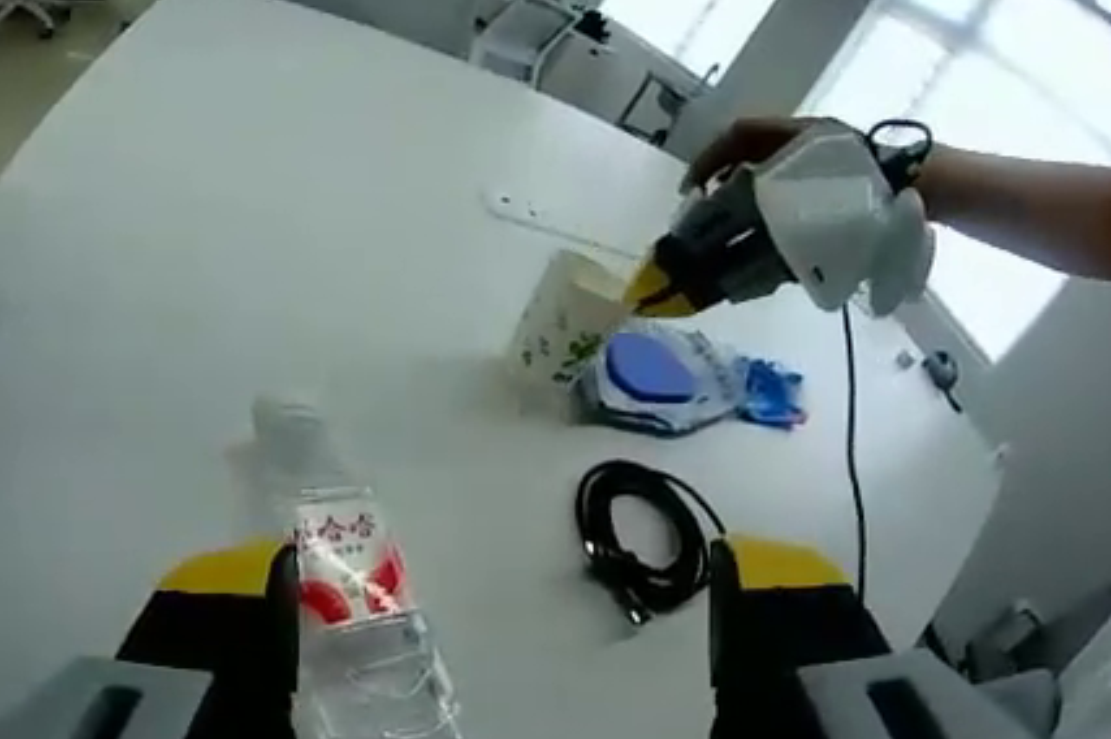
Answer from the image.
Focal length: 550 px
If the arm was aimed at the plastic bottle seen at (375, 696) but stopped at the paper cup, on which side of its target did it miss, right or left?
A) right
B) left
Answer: A
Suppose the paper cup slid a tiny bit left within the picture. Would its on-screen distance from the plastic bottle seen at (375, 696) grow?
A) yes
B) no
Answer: B
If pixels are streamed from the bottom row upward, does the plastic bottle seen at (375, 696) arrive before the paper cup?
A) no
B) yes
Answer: B
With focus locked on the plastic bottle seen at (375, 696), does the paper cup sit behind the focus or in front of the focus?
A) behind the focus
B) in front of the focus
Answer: A
